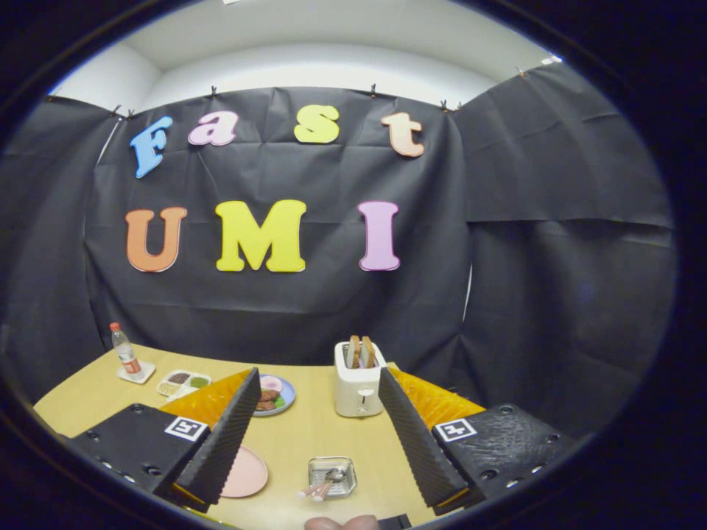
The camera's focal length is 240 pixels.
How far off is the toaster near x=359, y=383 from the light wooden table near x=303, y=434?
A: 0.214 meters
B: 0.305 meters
A: 0.214 meters
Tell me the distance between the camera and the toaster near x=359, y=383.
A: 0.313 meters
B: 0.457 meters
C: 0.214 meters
B: 0.457 meters
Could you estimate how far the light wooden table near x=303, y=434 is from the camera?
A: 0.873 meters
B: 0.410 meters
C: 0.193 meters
B: 0.410 meters
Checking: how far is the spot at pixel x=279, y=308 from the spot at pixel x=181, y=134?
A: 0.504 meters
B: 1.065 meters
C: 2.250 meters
B: 1.065 meters
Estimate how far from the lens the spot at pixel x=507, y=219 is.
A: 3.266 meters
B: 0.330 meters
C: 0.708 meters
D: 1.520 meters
C: 0.708 meters
